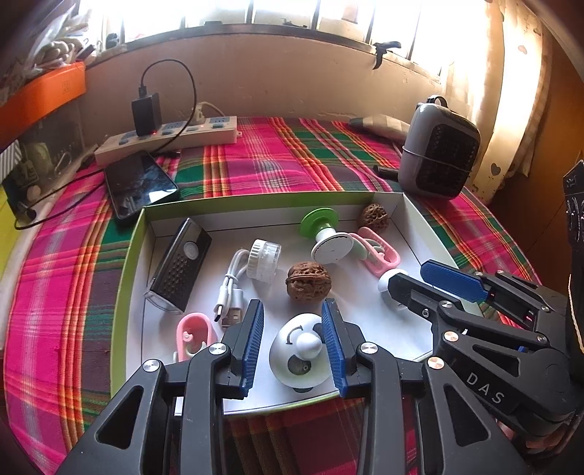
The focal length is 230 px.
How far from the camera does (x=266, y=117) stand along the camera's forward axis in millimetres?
384

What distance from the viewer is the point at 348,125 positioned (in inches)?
15.38

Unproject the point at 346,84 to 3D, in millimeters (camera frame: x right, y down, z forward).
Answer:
(116, -352, 382)

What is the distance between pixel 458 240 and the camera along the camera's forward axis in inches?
7.91

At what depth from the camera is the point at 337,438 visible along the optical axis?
8.5 centimetres

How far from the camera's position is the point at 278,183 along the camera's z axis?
222 mm

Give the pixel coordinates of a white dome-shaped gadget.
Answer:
(297, 356)

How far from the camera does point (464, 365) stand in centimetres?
6.3

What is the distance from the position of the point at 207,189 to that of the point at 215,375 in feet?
0.604

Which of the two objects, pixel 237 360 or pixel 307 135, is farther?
pixel 307 135

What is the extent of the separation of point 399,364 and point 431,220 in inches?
7.92

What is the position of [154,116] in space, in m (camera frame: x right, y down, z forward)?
(-0.207, -0.198, 0.248)

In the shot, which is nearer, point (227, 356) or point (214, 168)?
point (227, 356)

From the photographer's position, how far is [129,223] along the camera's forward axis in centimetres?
16.2

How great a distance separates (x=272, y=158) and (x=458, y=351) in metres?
0.264

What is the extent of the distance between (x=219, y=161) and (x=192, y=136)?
0.068 meters

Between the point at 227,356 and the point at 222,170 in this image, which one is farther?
the point at 222,170

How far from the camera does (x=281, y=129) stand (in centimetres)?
34.0
